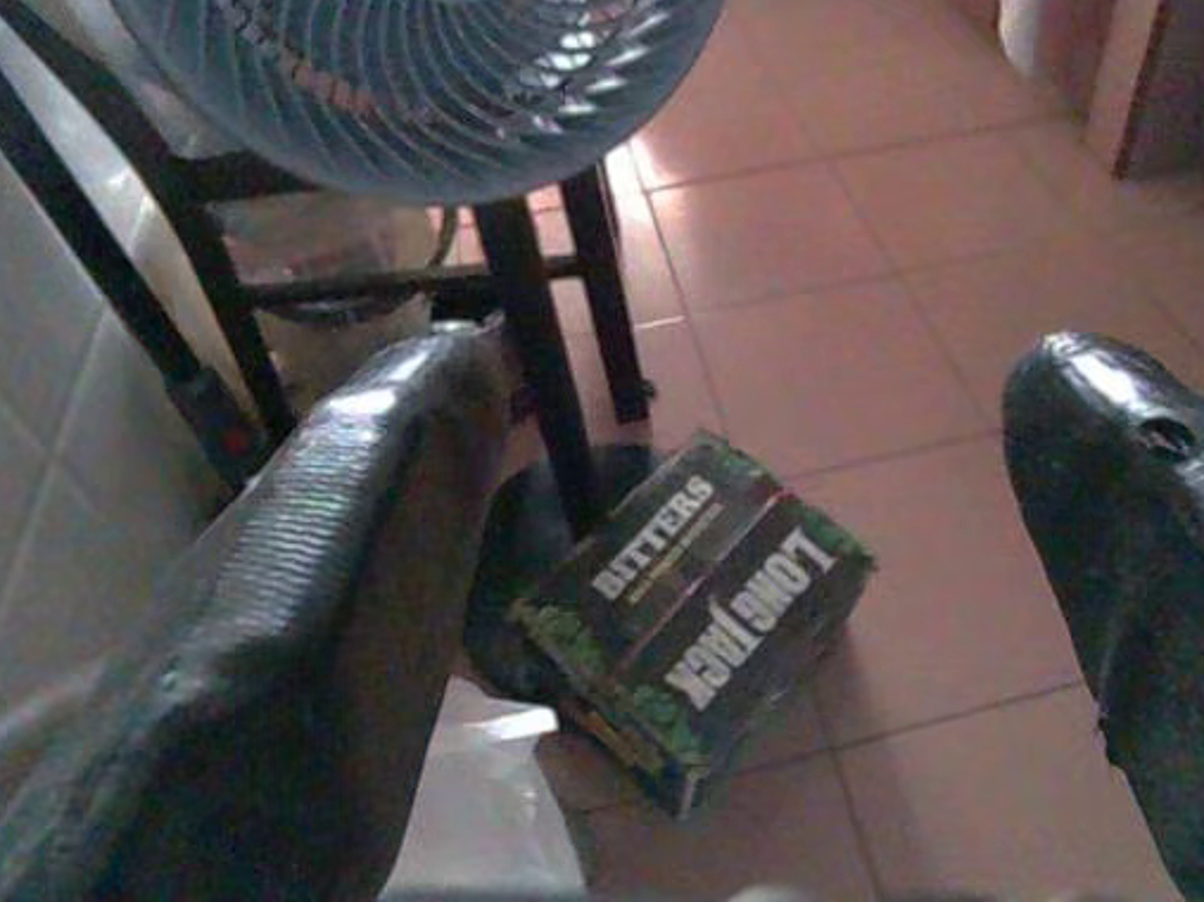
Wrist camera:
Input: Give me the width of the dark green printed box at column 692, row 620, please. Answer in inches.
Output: 9.2
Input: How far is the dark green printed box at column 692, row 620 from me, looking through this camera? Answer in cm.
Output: 70.5
